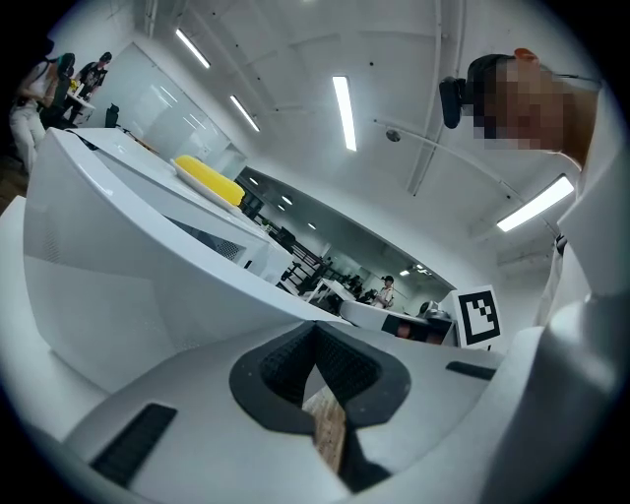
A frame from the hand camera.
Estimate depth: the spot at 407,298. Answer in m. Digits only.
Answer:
4.73
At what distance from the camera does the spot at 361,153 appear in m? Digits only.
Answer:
2.98
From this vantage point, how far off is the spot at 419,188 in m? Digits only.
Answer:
2.63
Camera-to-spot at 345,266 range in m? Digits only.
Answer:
4.99
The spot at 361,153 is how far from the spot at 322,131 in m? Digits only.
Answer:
1.14
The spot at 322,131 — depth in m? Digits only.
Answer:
3.10
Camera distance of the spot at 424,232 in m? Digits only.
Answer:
2.69
